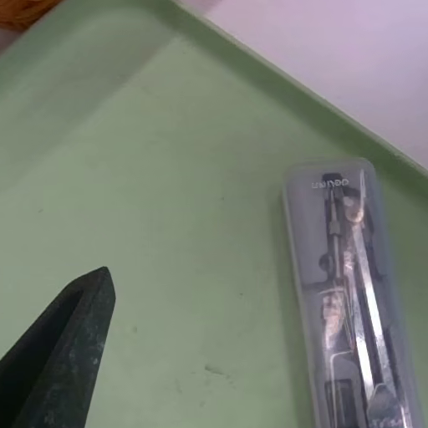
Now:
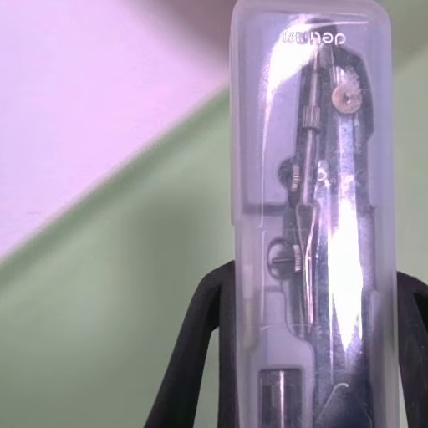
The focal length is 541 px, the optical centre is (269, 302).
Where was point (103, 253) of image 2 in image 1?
out of view
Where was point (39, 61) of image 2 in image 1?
out of view
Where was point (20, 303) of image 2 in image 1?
out of view
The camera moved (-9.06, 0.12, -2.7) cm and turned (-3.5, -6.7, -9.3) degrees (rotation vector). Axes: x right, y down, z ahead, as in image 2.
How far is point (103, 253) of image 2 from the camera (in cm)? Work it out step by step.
Match in image 1: out of view, so can't triangulate
Estimated depth: about 24.8 cm
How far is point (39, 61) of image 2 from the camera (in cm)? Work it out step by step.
Match in image 1: out of view, so can't triangulate
Estimated depth: about 28.4 cm
